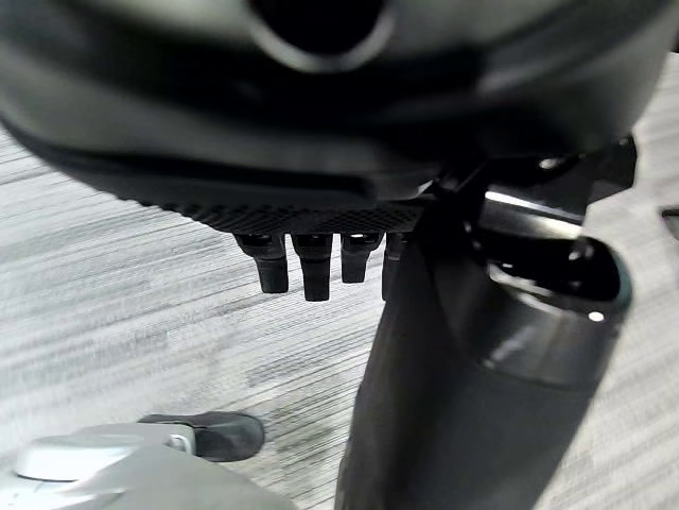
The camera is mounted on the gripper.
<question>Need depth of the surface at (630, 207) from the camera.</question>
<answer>I'd say 670 mm.</answer>
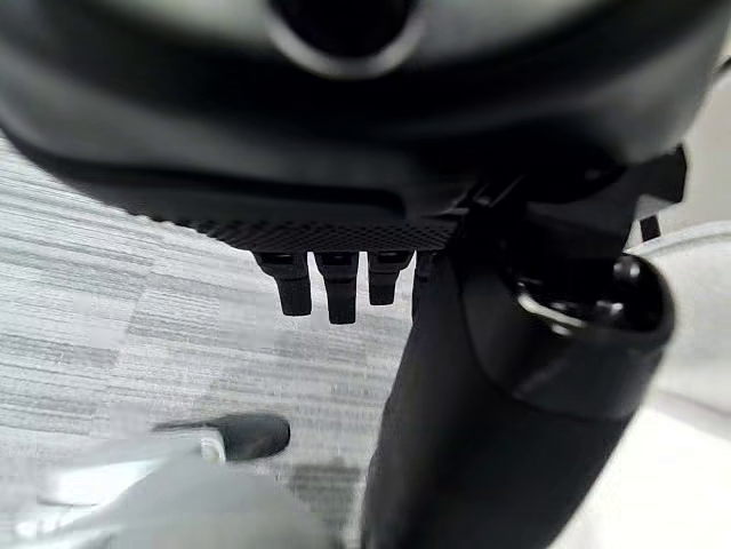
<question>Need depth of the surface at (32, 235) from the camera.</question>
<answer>I'd say 519 mm.</answer>
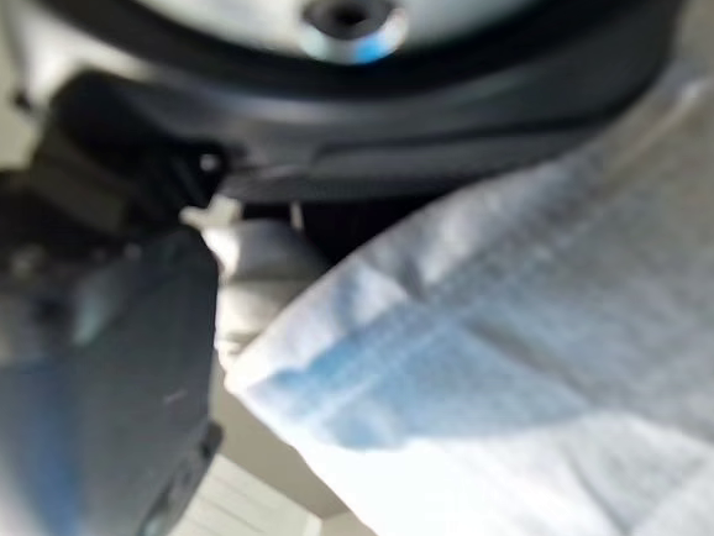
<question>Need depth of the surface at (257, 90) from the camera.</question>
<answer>I'd say 50 mm.</answer>
